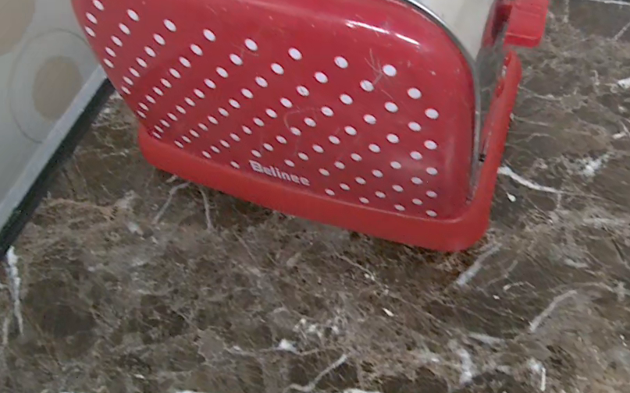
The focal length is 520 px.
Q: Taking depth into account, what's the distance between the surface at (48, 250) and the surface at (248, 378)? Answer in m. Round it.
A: 0.18
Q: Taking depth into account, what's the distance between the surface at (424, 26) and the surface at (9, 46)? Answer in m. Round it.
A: 0.40
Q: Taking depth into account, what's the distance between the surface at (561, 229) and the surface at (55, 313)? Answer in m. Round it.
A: 0.36
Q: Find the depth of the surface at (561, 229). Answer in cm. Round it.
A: 36
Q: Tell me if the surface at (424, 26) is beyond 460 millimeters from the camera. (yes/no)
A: no
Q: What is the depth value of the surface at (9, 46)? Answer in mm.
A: 478
